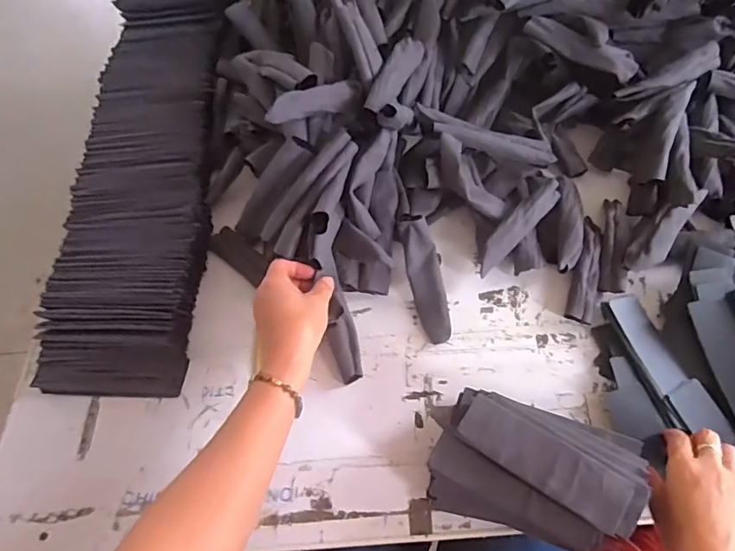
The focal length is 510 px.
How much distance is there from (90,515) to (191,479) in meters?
0.206

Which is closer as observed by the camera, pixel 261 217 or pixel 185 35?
pixel 261 217

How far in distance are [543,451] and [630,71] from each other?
1.557ft

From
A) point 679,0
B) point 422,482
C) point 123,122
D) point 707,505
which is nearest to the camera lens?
point 707,505

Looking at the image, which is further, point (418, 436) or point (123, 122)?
point (123, 122)

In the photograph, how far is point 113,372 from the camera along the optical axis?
0.590m

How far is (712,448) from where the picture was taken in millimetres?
417

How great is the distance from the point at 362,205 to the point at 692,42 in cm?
50.0

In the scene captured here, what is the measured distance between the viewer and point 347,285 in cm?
60.5

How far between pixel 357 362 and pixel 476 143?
0.301 meters

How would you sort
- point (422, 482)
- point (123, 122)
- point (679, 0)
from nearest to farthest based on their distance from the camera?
point (422, 482)
point (679, 0)
point (123, 122)

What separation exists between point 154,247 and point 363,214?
250 millimetres

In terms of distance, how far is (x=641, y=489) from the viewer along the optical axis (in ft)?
1.274

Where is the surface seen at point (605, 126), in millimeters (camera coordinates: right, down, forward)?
(318, -199, 643)

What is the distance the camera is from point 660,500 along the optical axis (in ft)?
1.380

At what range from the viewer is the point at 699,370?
1.668 feet

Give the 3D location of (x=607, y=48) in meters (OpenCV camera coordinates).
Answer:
(0.296, -0.280, 0.595)

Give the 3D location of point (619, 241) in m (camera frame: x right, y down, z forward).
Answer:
(0.301, -0.041, 0.573)

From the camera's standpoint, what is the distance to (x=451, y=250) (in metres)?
0.659

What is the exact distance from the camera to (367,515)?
0.499 meters

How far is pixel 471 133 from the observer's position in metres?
0.609

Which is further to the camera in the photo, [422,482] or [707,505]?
[422,482]

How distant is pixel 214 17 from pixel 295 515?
2.311 ft
